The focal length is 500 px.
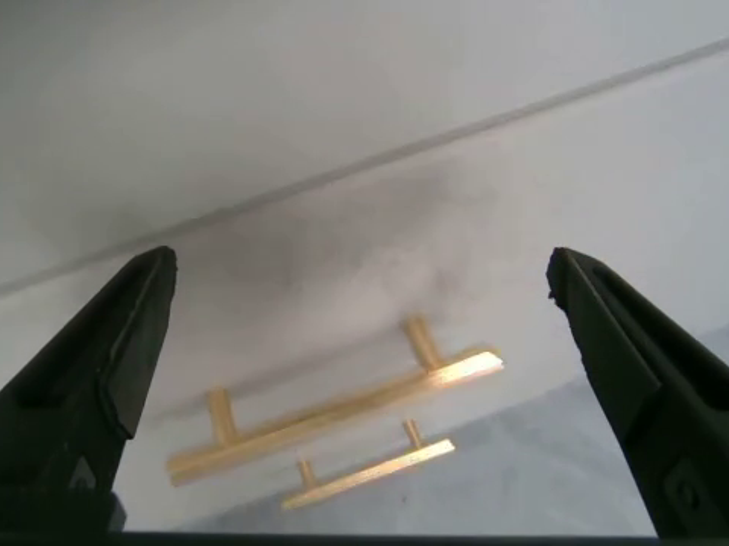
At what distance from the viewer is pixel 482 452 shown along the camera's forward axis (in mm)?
601

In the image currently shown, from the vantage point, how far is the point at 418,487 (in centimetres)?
59.6

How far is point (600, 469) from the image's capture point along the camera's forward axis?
1.881 ft

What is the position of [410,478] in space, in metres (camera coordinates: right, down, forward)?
(0.055, 0.248, 0.602)

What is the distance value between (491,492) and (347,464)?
21.4 centimetres

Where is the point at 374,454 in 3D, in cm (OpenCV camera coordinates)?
(0.8, 17.1, 46.8)

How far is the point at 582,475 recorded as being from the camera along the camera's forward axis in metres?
0.57

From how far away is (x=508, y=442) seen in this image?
1.976 feet

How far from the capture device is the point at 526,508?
566 millimetres

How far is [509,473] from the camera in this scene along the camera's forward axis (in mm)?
586

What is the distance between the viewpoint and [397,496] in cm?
59.6

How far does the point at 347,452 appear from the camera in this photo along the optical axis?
43.5 cm

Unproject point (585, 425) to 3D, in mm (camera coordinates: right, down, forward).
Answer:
(258, 179, 598)
